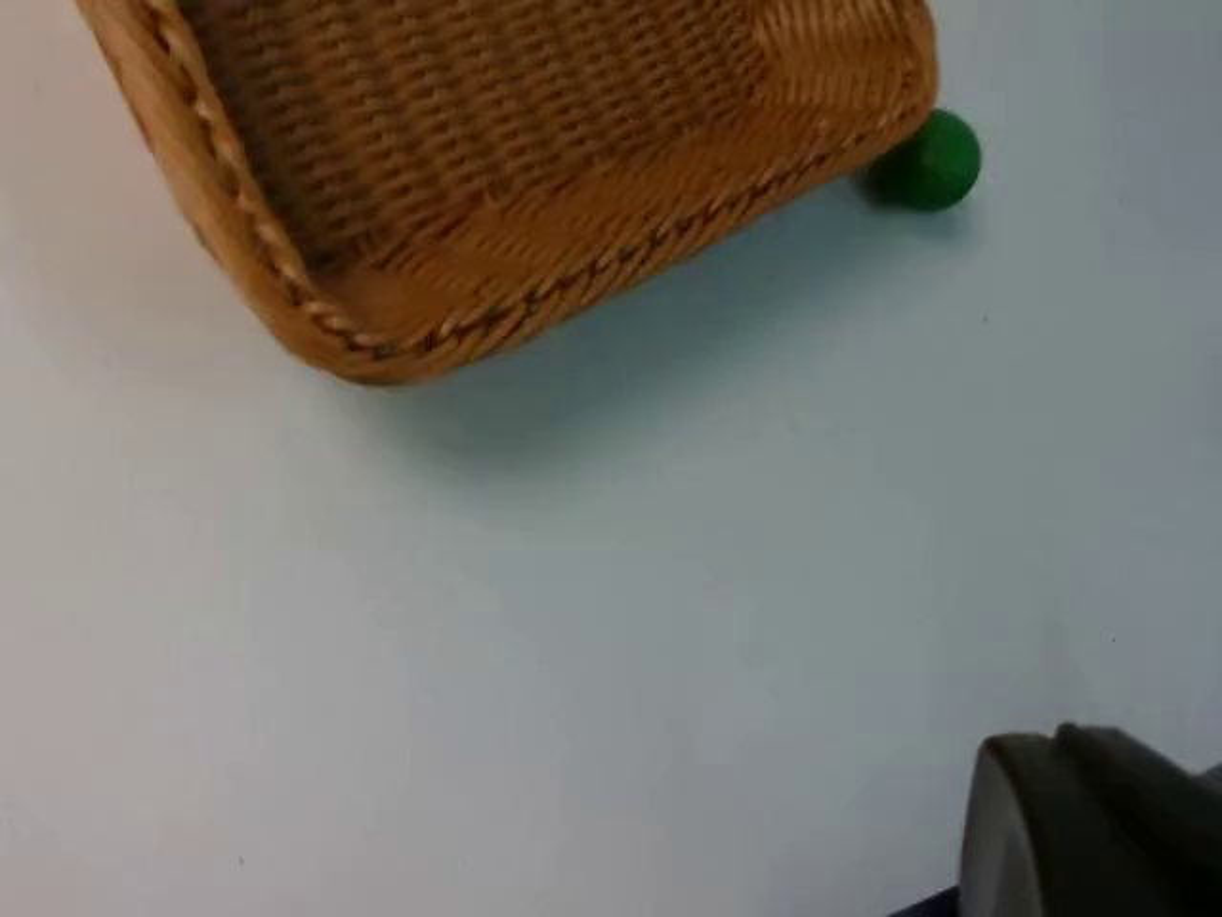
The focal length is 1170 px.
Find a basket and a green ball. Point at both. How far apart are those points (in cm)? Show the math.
Basket: at (422, 180), depth ≈ 34.7 cm
Green ball: at (930, 170), depth ≈ 47.7 cm
Gap across the image ≈ 18.8 cm
Depth gap = 47.7 - 34.7 = 13.0 cm
Straight-line distance = √(gap across the image² + depth gap²) = √(18.8² + 13.0²) = 22.9 cm
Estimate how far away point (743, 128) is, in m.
0.415
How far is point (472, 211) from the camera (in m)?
0.358
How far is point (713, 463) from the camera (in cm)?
40.7
